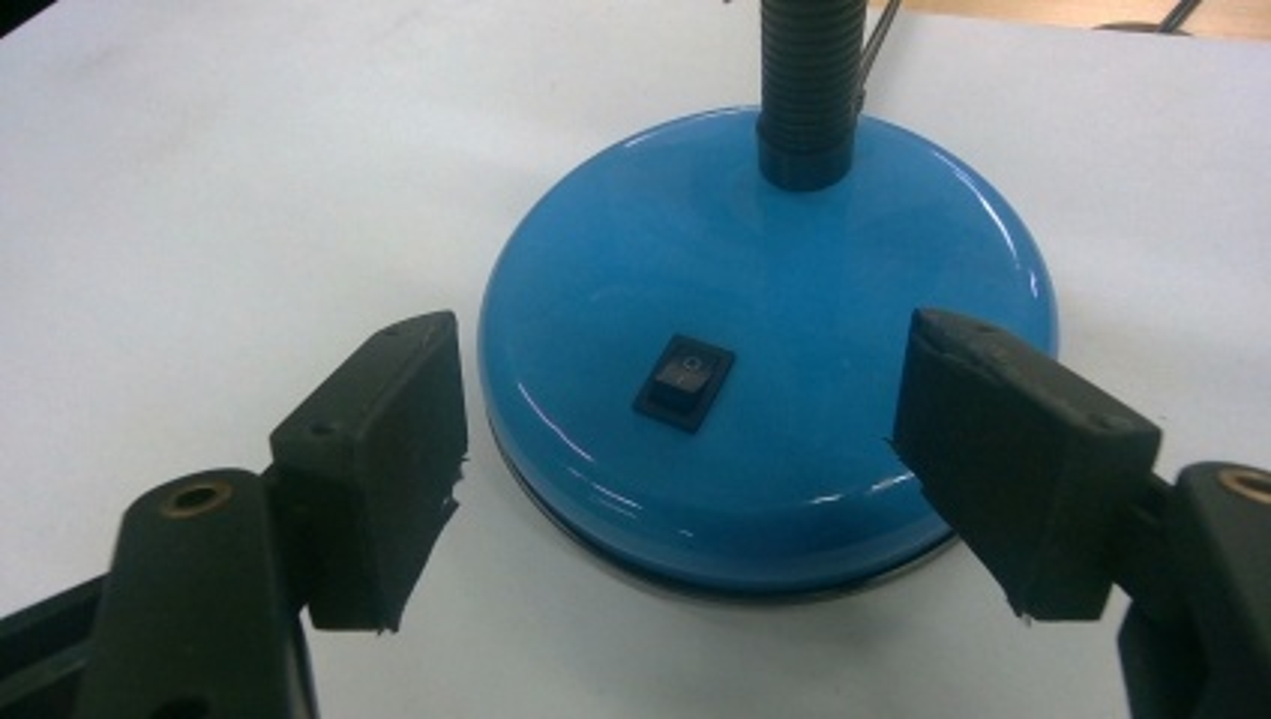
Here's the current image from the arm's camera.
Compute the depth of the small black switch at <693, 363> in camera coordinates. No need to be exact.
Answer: ~0.14 m
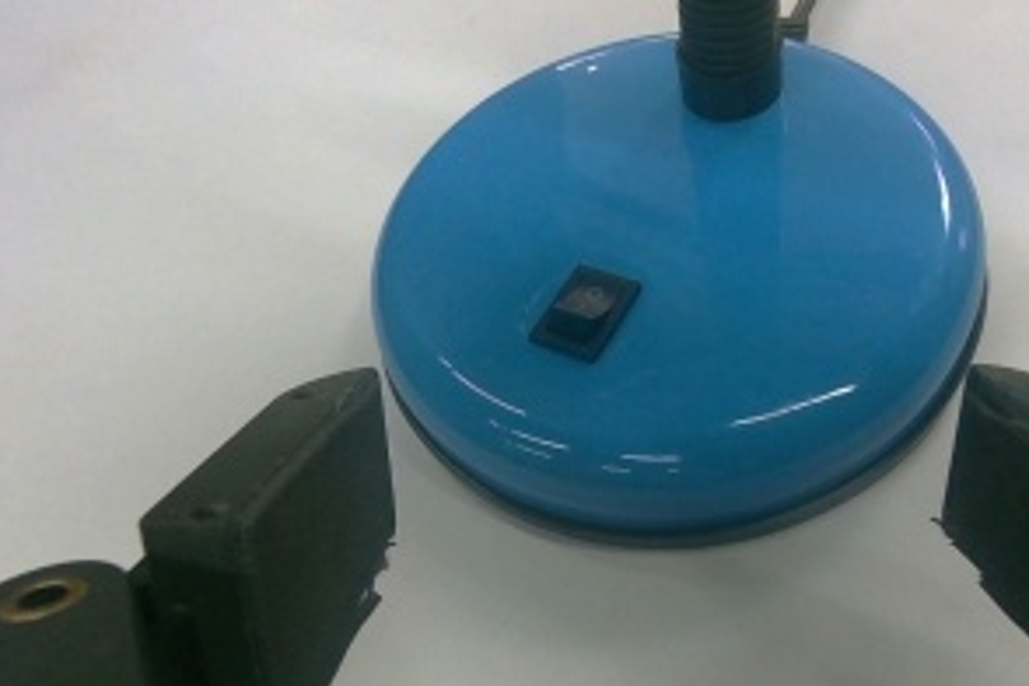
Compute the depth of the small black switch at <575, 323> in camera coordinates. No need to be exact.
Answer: ~0.15 m
